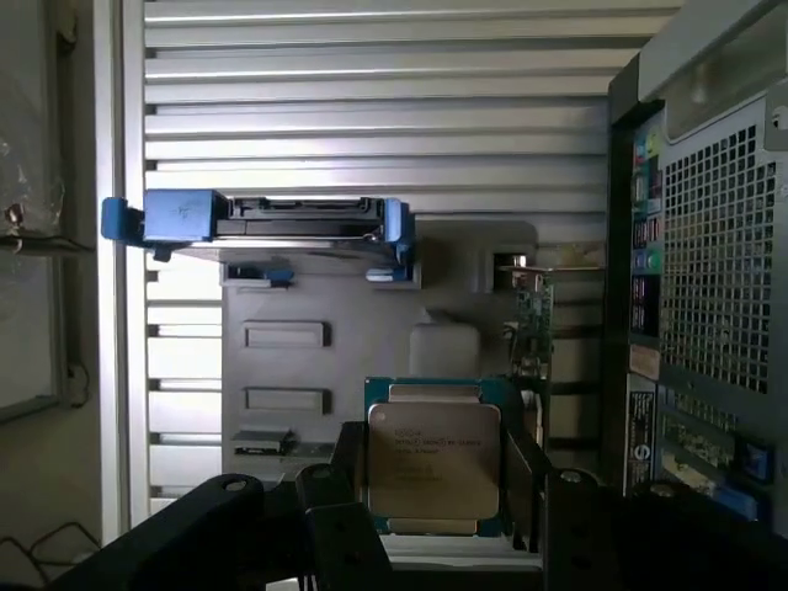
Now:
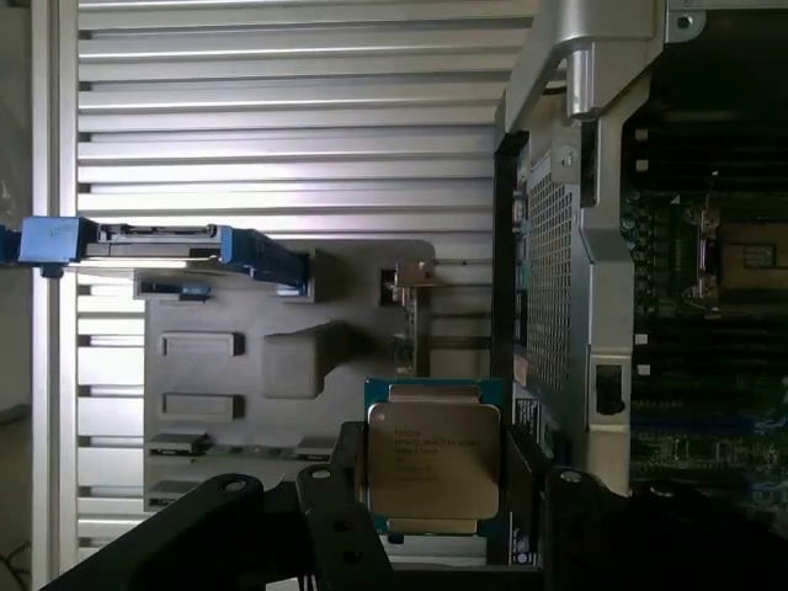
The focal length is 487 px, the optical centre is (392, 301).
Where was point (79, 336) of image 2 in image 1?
[148, 326]
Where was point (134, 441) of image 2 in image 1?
[210, 438]
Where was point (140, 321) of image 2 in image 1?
[217, 310]
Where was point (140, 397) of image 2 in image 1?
[217, 391]
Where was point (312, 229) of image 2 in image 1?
hidden
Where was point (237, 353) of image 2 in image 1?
[325, 344]
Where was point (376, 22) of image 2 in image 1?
out of view
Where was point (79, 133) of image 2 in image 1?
[146, 105]
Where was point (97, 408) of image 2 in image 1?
[169, 403]
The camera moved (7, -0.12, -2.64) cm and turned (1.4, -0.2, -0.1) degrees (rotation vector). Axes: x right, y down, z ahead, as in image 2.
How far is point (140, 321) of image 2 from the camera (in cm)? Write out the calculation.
Match in image 1: (217, 310)
Lens distortion: small
Without the rotation = (217, 310) rotated by (-1.4, 0.2, 0.1) degrees = (219, 322)
Shift in x = 219 - 140 = 79 px
Pixels from centre = 219 - 392 = -173 px
Depth = (focal length · move right - pixels from centre · move ahead) / shift = (487 · 7 - (-173) · (-2.64)) / 79 = (3409 - 456.72) / 79 = 2952.28 / 79 = 37.4 cm
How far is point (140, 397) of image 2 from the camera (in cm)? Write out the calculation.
Match in image 1: (217, 391)
Lens distortion: small
Without the rotation = (217, 391) rotated by (-1.4, 0.2, 0.1) degrees = (218, 403)
Shift in x = 218 - 140 = 78 px
Pixels from centre = 218 - 392 = -174 px
Depth = (focal length · move right - pixels from centre · move ahead) / shift = (487 · 7 - (-174) · (-2.64)) / 78 = (3409 - 459.36) / 78 = 2949.64 / 78 = 37.8 cm
